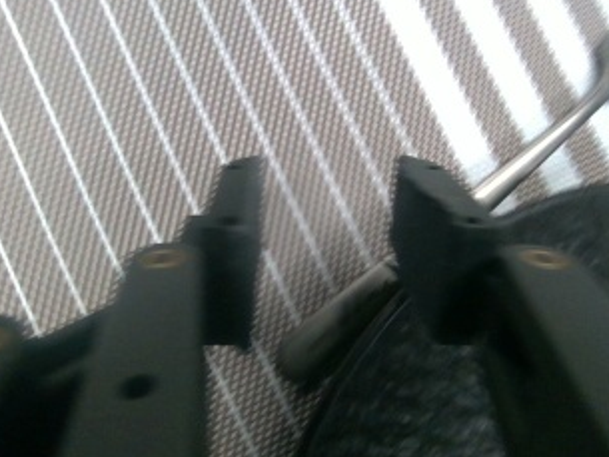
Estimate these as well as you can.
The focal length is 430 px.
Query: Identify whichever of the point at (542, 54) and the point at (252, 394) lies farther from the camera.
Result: point at (542, 54)
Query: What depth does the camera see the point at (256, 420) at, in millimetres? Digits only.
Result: 113
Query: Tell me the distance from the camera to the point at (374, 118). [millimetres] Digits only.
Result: 126
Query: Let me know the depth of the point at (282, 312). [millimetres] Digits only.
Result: 117
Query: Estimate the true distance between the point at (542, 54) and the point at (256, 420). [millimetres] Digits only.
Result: 137
